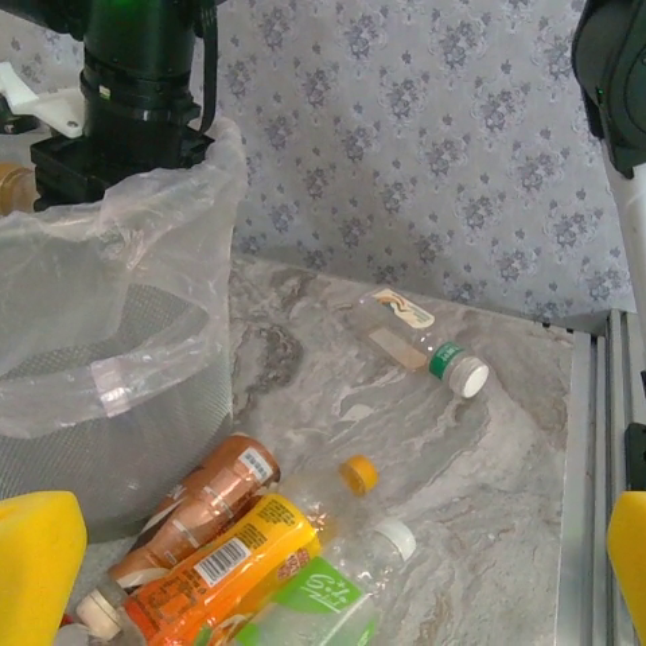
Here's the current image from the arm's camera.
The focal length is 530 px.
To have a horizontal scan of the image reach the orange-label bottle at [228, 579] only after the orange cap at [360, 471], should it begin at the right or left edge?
right

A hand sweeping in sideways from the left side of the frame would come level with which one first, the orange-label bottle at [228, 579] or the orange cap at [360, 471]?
the orange-label bottle

